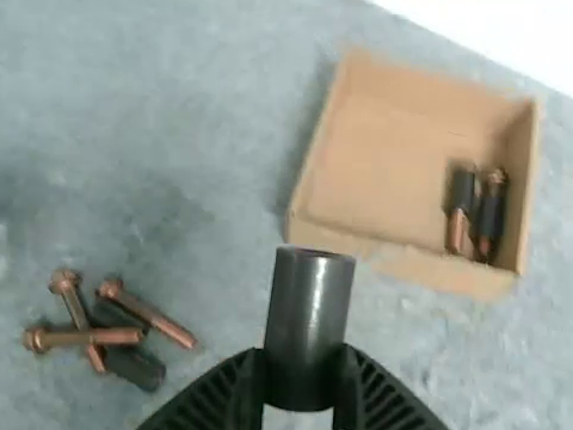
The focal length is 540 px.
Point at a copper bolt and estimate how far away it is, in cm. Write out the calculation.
Position in the image: (111, 289)
Edges: (102, 283), (196, 340)
Apparent size = √((196 - 102)² + (340 - 283)²) = 110 px
Actual size ≈ 7.0 cm
Depth = focal length · actual size / apparent size = 540 · 7.0 / 110 = 34.4 cm
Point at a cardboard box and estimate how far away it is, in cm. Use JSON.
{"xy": [368, 202], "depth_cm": 40.0}
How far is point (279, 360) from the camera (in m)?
0.121
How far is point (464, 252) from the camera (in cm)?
38.4
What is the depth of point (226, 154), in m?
0.410
